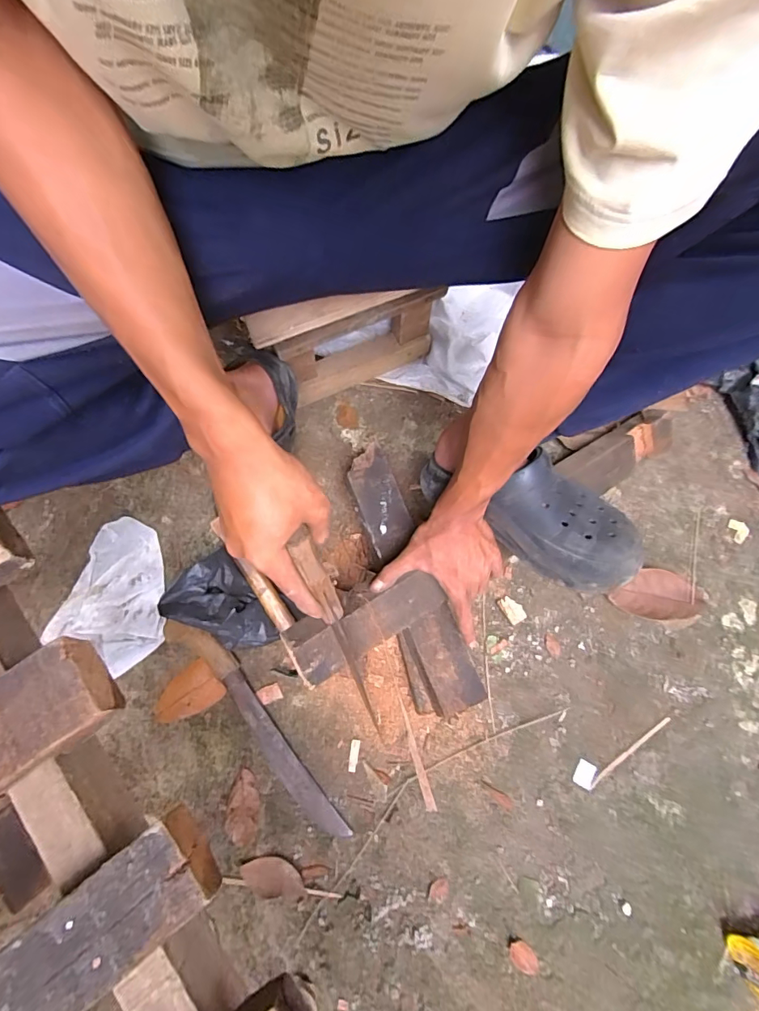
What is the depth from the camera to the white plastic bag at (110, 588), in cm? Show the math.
Opposite edges: (130, 517), (114, 679)
Actual span across the line of sight ≈ 23.4 cm
Span in pixels = √((130 - 114)² + (679 - 517)²) = 163 px
Focal length ≈ 460 px
Depth = focal length × actual span / span in pixels = 460 × 23.4 / 163 = 66.0 cm
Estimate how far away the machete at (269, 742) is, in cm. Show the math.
Opposite edges: (180, 624), (348, 837)
Actual span across the line of sight ≈ 35.6 cm
Span in pixels = √((348 - 180)² + (837 - 624)²) = 271 px
Depth = focal length × actual span / span in pixels = 460 × 35.6 / 271 = 60.4 cm
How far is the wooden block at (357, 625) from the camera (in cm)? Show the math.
Opposite edges: (293, 663), (429, 575)
Actual span across the line of sight ≈ 18.6 cm
Span in pixels = √((429 - 293)² + (663 - 575)²) = 162 px
Depth = focal length × actual span / span in pixels = 460 × 18.6 / 162 = 52.8 cm
